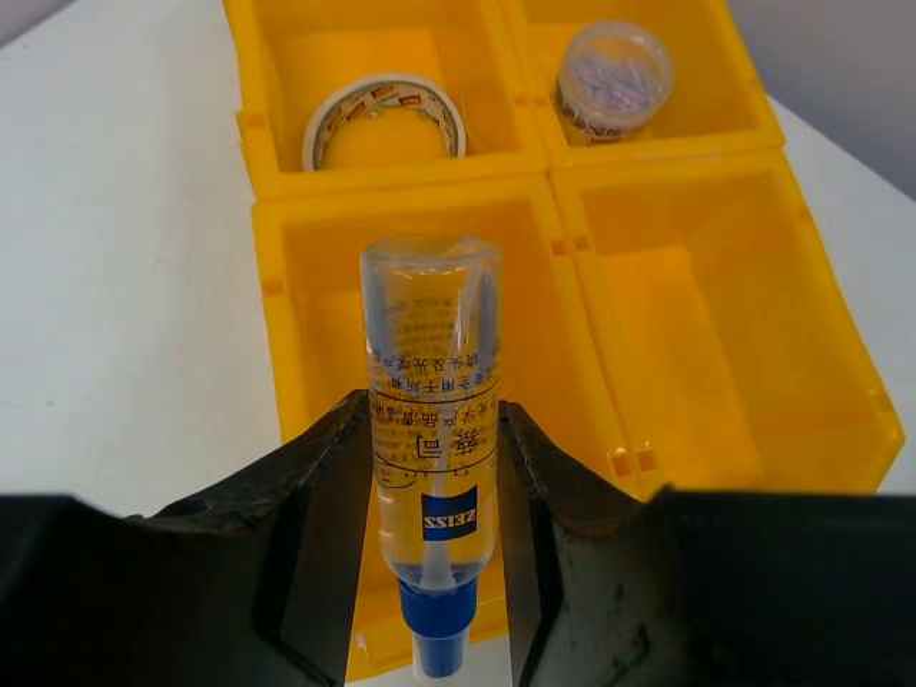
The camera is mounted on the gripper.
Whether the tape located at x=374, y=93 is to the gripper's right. no
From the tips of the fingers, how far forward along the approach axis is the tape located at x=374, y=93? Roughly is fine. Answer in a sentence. In the gripper's forward direction, the gap from the tips to the tape located at x=374, y=93 measures 9 in.
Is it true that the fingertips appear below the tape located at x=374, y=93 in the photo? Yes.
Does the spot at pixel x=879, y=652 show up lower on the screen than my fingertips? Yes.
